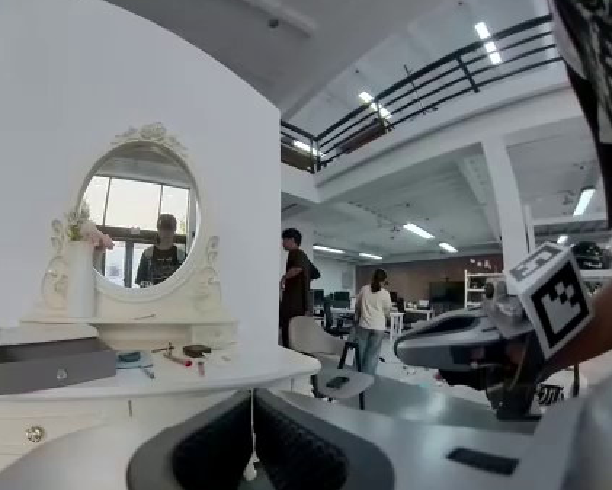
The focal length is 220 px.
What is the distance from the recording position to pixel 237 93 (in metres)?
1.060

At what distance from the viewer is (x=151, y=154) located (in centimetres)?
72.9

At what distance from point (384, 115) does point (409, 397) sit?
3743mm

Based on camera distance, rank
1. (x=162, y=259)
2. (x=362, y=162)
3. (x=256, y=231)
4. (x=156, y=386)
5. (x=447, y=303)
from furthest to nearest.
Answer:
(x=447, y=303) > (x=362, y=162) > (x=256, y=231) > (x=162, y=259) > (x=156, y=386)

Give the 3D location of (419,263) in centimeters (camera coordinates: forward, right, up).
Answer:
(607.5, 318.5, -44.0)

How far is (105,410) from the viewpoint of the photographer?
0.710ft

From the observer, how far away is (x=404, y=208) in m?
4.374

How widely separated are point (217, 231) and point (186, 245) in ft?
0.440

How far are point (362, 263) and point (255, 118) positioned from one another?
4748 millimetres

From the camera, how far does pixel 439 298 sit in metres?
5.567

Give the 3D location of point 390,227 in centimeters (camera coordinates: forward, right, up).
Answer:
(500.2, 188.3, 41.6)

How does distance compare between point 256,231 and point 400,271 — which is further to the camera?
point 400,271

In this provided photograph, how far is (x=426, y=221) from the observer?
5.117 m

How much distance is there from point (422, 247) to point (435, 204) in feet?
6.049

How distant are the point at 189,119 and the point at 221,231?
524 mm

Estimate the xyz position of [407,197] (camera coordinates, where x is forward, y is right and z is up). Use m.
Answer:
(3.827, 1.759, 0.850)

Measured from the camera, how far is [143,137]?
0.674m

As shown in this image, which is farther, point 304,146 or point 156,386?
point 304,146

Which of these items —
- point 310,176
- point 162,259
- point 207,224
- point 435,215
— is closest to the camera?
point 162,259

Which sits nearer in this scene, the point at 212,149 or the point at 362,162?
the point at 212,149

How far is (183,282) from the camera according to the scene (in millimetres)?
706

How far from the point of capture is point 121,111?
630 millimetres

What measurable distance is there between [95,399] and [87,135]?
2.917 ft
